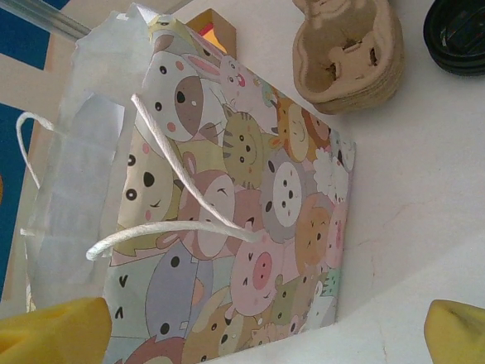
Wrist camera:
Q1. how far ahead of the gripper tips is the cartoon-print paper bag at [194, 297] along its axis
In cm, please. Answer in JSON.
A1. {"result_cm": 5.9}

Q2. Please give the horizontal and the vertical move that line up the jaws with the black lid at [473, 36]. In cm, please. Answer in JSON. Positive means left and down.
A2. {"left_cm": -18.8, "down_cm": -7.2}

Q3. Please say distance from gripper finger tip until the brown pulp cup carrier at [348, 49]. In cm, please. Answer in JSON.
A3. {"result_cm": 33.5}

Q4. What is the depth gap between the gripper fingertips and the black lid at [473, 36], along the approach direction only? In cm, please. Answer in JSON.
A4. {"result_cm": 26.2}

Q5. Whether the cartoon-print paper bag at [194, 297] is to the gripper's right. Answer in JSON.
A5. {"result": false}

